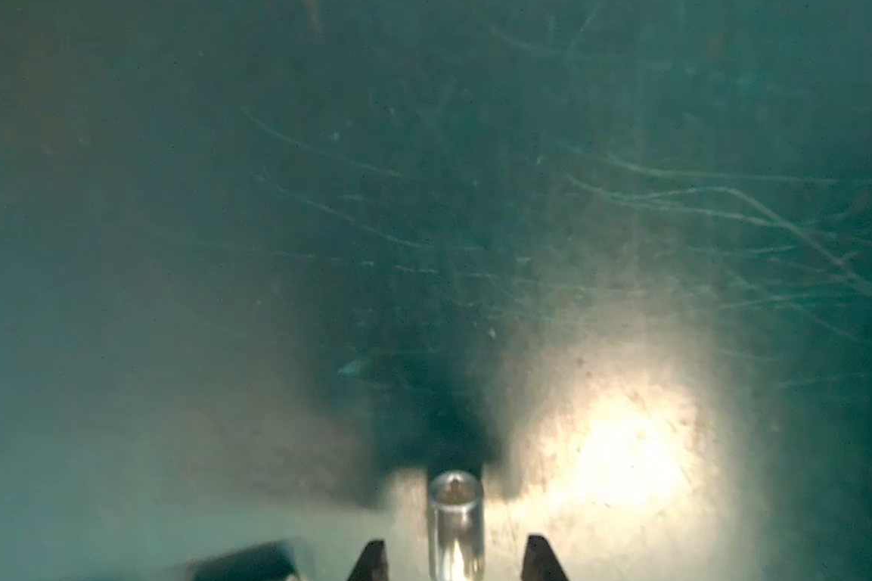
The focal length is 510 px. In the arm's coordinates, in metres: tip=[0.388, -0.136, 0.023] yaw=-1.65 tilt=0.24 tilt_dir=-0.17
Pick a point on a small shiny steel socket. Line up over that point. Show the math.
Small shiny steel socket: at (455, 532)
Going straight down, the gripper lands at: (458, 507)
Offset right in the image ≈ -0.001 m
Offset up in the image ≈ -0.005 m
Image right, in the arm's axes = (cos(yaw), sin(yaw)) = (cos(-1.65), sin(-1.65)) = (-0.079, -0.997)
Image up, in the arm's axes = (-sin(yaw), cos(yaw)) = (0.997, -0.079)
Move = offset right × image right + offset up × image up = -0.001 × (-0.079, -0.997) + (-0.005) × (0.997, -0.079) = (-0.005, 0.001) m
Goal = tip + move = (0.388, -0.136) + (-0.005, 0.001) = (0.383, -0.135) m
Length of the move = √((-0.005)² + 0.001²) = 0.005 m
Lined up before the move (within 0.02 m)? 0.005 < 0.02, so yes
